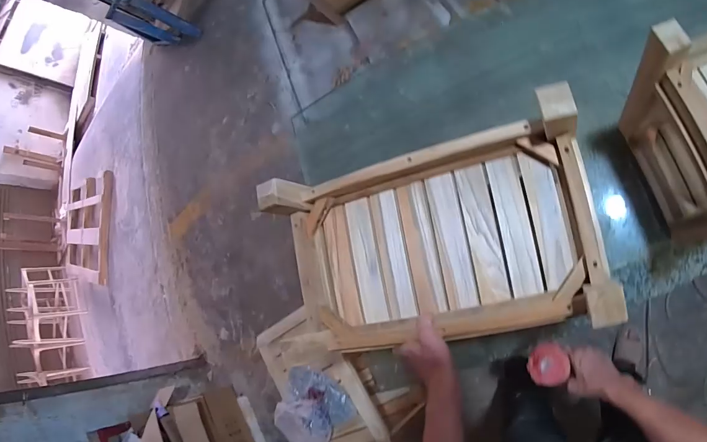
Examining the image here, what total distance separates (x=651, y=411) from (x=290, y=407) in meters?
0.886

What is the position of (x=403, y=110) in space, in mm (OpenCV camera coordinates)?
(128, -297, 990)

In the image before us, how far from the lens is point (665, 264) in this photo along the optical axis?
2.055 ft

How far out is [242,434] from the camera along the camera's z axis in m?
1.641

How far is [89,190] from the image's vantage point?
9.681 ft

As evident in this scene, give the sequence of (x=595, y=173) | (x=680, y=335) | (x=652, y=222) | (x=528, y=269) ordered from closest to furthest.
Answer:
(x=528, y=269)
(x=652, y=222)
(x=595, y=173)
(x=680, y=335)

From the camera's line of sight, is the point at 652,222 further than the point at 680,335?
No

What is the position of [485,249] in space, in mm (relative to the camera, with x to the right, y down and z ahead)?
(196, 43, 543)

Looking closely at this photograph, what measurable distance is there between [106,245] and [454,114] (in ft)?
9.852

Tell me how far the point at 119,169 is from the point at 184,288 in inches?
55.06

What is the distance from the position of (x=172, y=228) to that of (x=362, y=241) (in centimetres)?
190.1

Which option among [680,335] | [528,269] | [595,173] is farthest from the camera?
[680,335]

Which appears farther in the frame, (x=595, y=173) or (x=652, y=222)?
(x=595, y=173)

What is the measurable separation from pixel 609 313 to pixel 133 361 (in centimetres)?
295.5

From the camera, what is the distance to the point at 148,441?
1286 mm

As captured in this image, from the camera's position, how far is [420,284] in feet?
1.931

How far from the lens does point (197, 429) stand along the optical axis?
4.495ft

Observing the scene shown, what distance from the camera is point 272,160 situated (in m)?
1.819

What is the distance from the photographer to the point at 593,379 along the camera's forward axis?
46.1 centimetres

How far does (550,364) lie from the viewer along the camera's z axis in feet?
1.713

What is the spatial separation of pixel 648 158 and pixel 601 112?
164 mm

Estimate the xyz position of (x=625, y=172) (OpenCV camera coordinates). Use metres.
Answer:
(0.601, -0.117, 0.691)
